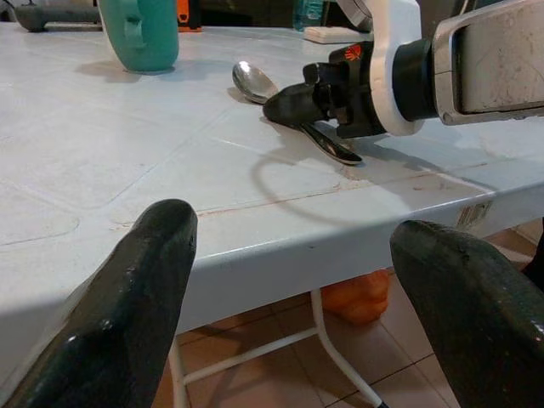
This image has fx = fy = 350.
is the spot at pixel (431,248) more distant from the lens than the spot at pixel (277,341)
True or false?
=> false
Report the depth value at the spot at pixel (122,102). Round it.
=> 31 cm
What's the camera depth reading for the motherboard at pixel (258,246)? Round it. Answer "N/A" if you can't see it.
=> N/A
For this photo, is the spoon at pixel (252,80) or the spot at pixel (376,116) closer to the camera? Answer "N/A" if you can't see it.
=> the spot at pixel (376,116)
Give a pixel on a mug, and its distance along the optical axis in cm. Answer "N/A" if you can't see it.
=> (138,35), 35 cm
